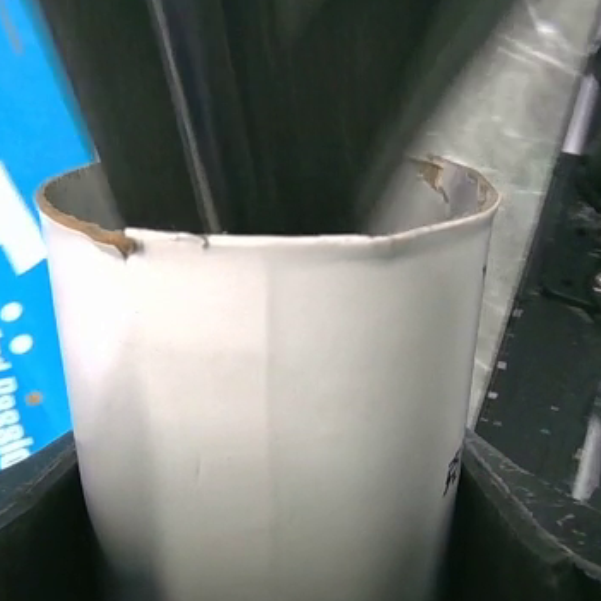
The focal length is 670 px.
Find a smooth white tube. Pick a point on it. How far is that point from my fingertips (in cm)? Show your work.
Where the fingertips would meet: pixel (284, 424), depth ≈ 14.9 cm
Smooth white tube: pixel (269, 387), depth ≈ 7.7 cm
Ahead = object depth - fingertip depth = 7.7 - 14.9 = -7.2 cm
Right of the fingertips ≈ 0.1 cm
Down from the fingertips ≈ -1.3 cm
Straight-line distance = √(ahead² + right² + down²) = √((-7.2)² + 0.1² + (-1.3)²) = 7.3 cm
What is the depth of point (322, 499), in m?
0.084
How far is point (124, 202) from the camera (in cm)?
7.9
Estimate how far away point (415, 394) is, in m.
0.084
